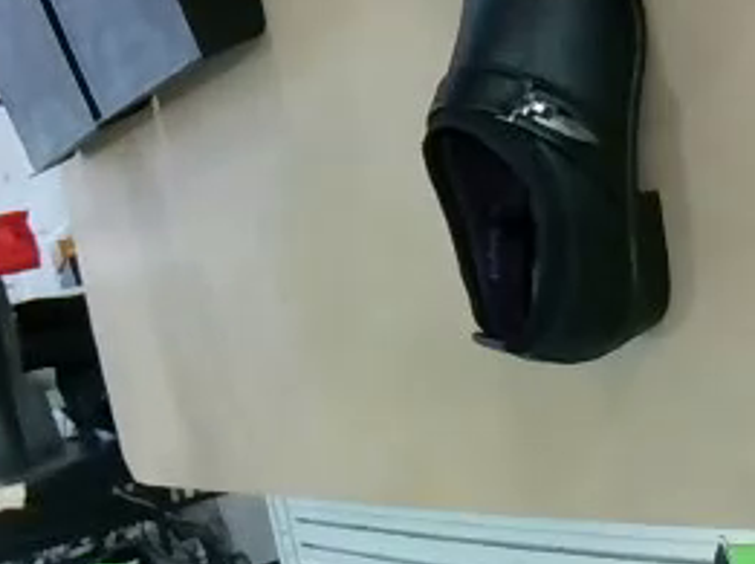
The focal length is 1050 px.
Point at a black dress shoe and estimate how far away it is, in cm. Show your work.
Location: (533, 125)
Endpoints: (434, 107), (641, 88)
Size in pixels = sqrt((641 - 434)**2 + (107 - 88)**2) = 208 px
Physical size ~ 10.2 cm
Distance from the camera = focal length * physical size / size in pixels = 1050 * 10.2 / 208 = 51.5 cm
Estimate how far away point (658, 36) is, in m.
0.50
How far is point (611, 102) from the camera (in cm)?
49.0
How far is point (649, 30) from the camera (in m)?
0.50
